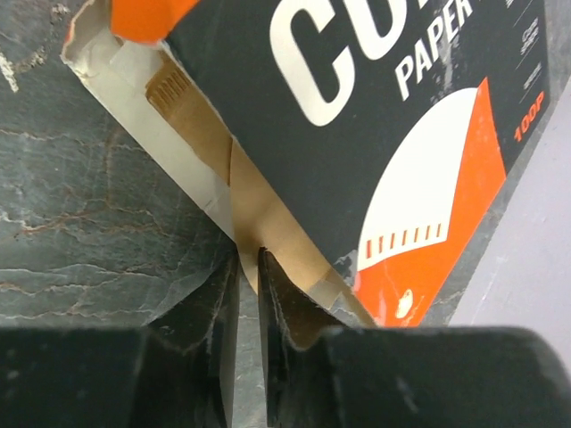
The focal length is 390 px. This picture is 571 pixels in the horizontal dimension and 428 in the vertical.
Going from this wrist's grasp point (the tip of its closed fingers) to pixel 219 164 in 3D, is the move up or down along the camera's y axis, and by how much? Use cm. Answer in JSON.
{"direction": "up", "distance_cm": 3.4}

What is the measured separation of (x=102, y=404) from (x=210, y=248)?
0.12 m

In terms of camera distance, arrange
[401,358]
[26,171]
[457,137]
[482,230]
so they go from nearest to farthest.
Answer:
[401,358] < [26,171] < [457,137] < [482,230]

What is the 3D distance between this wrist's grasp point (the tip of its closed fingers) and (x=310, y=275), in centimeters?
3.7

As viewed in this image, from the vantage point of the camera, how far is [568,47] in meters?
0.35

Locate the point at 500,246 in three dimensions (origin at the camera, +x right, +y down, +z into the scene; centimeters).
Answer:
(19.7, 3.0, 37.1)

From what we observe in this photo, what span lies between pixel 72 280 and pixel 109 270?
11 mm

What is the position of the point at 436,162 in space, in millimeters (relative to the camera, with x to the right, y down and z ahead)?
(46, -16, 124)

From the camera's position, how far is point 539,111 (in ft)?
0.56

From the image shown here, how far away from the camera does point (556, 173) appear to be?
0.38m

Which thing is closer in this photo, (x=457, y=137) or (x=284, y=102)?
(x=284, y=102)

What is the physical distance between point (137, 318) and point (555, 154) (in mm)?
409

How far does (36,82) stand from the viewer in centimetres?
9.3

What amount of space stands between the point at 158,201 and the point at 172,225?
1.0cm

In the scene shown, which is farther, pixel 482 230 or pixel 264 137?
pixel 482 230

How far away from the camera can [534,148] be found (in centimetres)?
36.1

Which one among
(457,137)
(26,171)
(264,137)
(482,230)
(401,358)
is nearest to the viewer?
(401,358)

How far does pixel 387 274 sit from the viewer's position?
0.400ft

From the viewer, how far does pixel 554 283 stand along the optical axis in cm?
34.5

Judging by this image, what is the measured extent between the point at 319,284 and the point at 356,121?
0.10 meters

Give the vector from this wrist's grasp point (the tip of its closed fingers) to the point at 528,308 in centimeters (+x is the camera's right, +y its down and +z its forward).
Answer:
(22.1, 6.4, 19.7)

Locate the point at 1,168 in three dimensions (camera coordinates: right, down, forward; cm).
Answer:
(-7.3, -1.2, 9.2)

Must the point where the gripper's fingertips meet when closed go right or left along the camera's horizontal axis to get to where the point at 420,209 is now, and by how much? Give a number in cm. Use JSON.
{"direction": "right", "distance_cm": 5.7}

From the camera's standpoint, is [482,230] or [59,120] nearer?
[59,120]

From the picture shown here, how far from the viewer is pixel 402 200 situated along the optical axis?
116 millimetres

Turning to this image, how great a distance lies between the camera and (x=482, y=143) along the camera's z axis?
0.14m
